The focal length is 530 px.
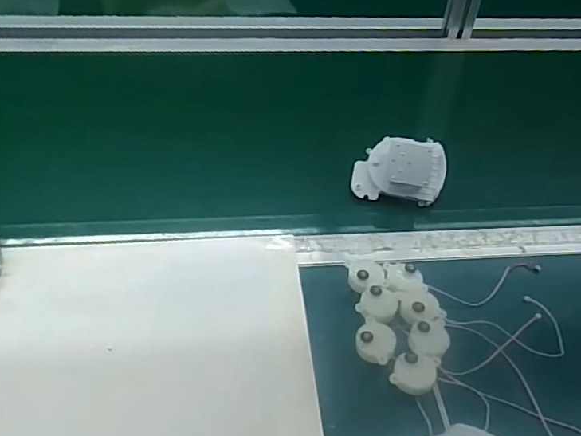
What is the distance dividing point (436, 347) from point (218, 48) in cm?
61.4

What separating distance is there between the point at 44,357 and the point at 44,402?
4.2 centimetres

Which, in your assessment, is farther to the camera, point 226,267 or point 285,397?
point 226,267

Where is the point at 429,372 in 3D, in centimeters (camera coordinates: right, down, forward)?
(10.8, 12.1, 40.8)

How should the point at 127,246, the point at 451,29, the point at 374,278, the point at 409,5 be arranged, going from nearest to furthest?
the point at 374,278, the point at 127,246, the point at 451,29, the point at 409,5

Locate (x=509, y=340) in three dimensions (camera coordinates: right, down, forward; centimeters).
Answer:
(18.9, 10.6, 45.1)

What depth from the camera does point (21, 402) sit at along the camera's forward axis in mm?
410

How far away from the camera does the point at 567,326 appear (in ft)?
1.513

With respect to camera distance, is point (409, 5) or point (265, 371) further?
point (409, 5)

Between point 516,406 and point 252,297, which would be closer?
point 516,406

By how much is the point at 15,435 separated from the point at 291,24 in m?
0.715

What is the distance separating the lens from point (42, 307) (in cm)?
47.2

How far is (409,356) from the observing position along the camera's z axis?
16.17 inches

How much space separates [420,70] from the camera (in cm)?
87.3

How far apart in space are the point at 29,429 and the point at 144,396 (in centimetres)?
8.4

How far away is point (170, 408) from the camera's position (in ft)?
1.346

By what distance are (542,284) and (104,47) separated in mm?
709

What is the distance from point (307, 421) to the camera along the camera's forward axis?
400 millimetres

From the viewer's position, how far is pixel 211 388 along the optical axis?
42.3 centimetres

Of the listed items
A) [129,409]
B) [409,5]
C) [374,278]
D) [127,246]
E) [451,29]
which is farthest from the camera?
[409,5]

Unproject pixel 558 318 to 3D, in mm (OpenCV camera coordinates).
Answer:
(240, 90, 467)

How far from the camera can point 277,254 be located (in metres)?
0.520

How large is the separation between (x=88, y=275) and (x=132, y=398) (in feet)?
0.452
